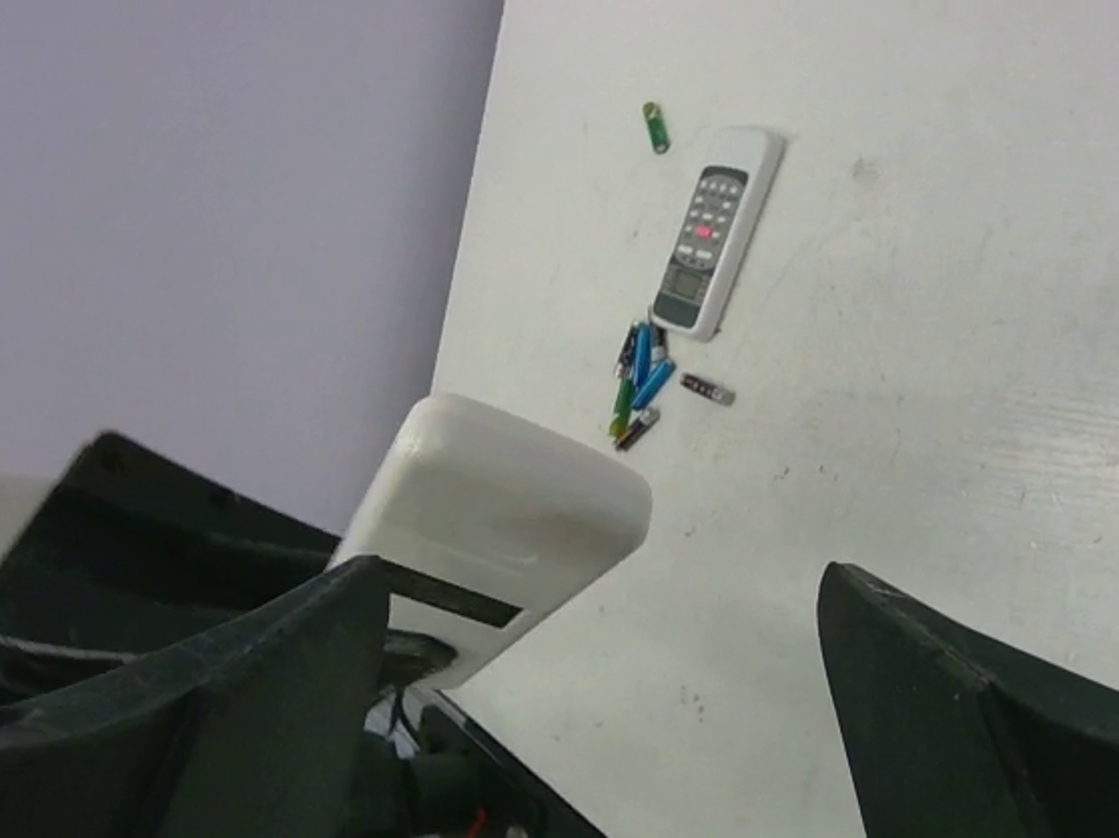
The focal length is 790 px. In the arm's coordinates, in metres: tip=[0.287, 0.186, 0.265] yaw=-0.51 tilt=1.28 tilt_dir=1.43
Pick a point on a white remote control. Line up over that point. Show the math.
White remote control: pixel (732, 185)
Where the gripper would land: (1108, 625)
Gap right in the picture ≈ -0.170 m
Gap up in the picture ≈ 0.275 m
Picture right, in the arm's axes = (cos(yaw), sin(yaw)) = (cos(-0.51), sin(-0.51)) = (0.873, -0.488)
Picture up, in the arm's axes = (-sin(yaw), cos(yaw)) = (0.488, 0.873)
Move = gap right × picture right + gap up × picture up = -0.170 × (0.873, -0.488) + 0.275 × (0.488, 0.873) = (-0.014, 0.323) m
Goal = tip + move = (0.287, 0.186) + (-0.014, 0.323) = (0.273, 0.509) m
Distance to move = √((-0.014)² + 0.323²) = 0.323 m
Already lined up (within 0.02 m)? 0.323 ≥ 0.02, so no
